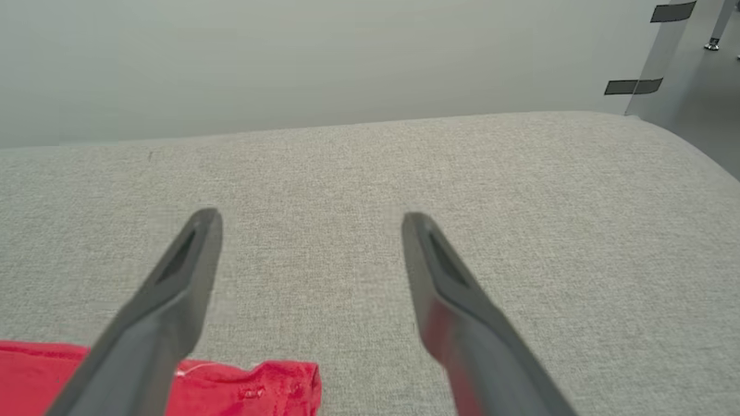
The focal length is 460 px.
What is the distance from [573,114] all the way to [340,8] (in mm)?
265

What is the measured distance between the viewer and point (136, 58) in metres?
0.53

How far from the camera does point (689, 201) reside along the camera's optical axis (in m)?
0.34

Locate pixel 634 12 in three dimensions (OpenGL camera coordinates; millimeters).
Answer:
(290, 217, -536)

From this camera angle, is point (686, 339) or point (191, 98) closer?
point (686, 339)

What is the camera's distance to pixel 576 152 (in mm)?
377

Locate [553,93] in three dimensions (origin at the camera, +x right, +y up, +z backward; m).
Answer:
(0.227, 0.144, -0.604)

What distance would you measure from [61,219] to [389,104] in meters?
0.42

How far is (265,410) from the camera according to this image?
0.20 m

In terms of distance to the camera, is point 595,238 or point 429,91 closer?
point 595,238

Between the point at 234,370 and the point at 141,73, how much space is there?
1.564ft

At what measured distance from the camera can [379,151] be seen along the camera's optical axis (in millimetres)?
372

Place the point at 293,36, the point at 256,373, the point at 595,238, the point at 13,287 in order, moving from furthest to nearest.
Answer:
the point at 293,36, the point at 595,238, the point at 13,287, the point at 256,373

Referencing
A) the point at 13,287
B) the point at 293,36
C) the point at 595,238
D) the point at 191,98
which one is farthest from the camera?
the point at 191,98

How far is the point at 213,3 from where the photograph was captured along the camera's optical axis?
489mm

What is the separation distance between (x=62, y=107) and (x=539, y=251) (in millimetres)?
623

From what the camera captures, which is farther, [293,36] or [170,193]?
[293,36]

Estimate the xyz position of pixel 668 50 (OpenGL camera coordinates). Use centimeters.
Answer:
(34.6, 18.6, -57.4)

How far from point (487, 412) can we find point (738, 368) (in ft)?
0.78

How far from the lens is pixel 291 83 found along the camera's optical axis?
1.864 ft

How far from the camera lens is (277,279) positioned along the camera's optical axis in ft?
0.85

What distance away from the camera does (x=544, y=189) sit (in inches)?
13.26

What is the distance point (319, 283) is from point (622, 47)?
0.50 metres
